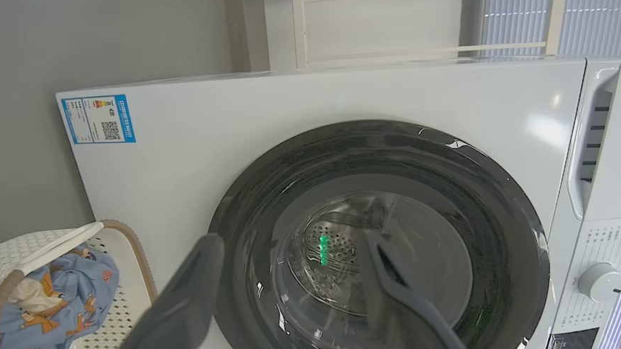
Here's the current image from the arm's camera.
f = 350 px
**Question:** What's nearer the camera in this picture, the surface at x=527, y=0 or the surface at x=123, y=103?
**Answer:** The surface at x=123, y=103, I think.

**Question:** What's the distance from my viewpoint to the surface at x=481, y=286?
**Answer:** Maybe 465 millimeters.

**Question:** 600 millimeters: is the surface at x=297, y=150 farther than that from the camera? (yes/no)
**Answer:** no

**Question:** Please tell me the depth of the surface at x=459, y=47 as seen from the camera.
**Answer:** It's roughly 953 millimeters from the lens.

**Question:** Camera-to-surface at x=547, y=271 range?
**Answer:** Its depth is about 426 millimeters.

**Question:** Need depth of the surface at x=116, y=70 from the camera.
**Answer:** Looks like 581 millimeters.

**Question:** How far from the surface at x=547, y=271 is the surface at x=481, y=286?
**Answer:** Around 79 millimeters, point to point.

